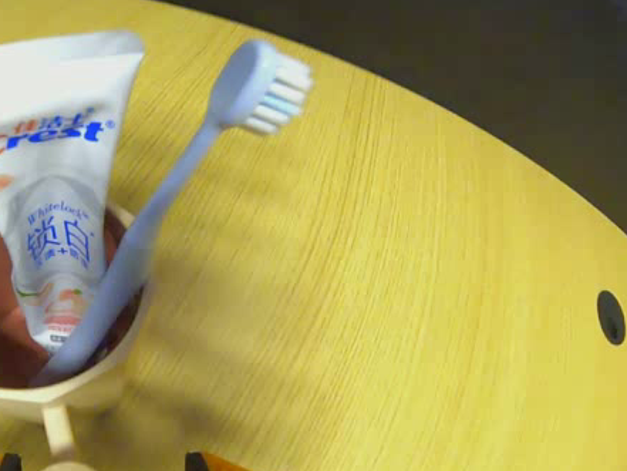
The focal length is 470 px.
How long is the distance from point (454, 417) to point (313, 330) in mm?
108

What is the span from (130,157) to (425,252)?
7.93 inches

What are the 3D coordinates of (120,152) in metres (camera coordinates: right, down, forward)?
(-0.116, -0.060, 0.261)

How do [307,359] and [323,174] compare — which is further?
[323,174]

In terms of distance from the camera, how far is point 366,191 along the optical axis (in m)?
0.310

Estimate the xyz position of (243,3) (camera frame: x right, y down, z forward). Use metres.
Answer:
(-0.036, -0.223, 0.348)

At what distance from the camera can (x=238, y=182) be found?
27.7 centimetres

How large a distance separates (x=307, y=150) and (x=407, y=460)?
0.225 m

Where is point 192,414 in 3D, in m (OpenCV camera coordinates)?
(-0.050, 0.094, 0.193)

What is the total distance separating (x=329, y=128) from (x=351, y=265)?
123 millimetres

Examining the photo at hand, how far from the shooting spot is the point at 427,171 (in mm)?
345

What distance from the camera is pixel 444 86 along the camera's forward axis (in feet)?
1.228

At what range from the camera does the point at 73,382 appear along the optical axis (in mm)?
99

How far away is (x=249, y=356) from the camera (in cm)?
21.9

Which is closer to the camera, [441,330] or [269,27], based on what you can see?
[441,330]

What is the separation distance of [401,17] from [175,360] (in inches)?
12.48

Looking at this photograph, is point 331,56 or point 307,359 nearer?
point 307,359

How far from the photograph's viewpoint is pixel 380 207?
0.306 m

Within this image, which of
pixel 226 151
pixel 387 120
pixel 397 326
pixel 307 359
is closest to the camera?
pixel 307 359

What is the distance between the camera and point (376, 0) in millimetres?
313

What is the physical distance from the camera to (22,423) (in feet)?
0.521

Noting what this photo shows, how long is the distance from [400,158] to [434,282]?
0.109 m

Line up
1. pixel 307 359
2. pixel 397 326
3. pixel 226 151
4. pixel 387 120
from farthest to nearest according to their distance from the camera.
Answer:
pixel 387 120, pixel 226 151, pixel 397 326, pixel 307 359
